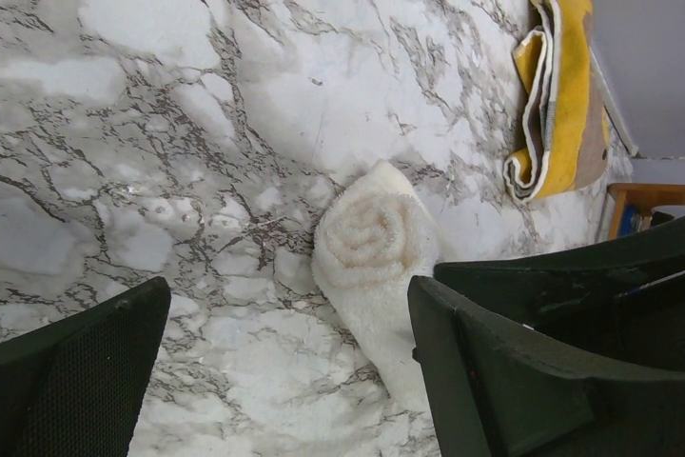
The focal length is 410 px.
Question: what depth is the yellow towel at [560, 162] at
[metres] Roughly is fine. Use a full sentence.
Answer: The distance from the camera to the yellow towel at [560, 162] comes out to 0.39 meters.

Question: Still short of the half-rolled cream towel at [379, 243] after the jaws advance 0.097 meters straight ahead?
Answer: no

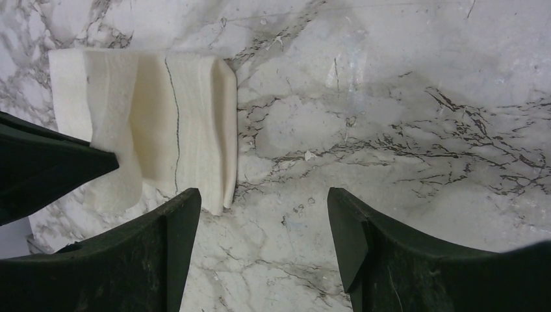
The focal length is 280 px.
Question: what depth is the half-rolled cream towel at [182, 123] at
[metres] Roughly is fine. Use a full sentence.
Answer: The distance from the camera to the half-rolled cream towel at [182, 123] comes out to 0.28 meters.

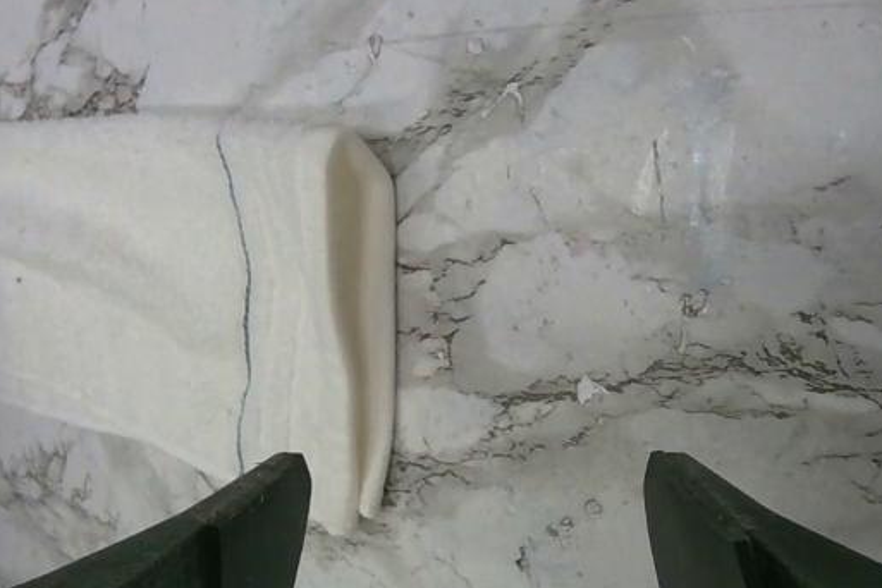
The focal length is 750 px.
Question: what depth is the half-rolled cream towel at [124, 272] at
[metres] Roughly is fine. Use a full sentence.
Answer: The distance from the camera to the half-rolled cream towel comes out to 0.35 meters.

